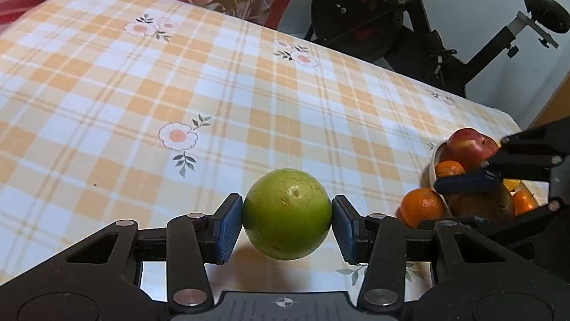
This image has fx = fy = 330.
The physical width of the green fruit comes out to 4.0 cm.
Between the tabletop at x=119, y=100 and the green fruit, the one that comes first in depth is the green fruit.
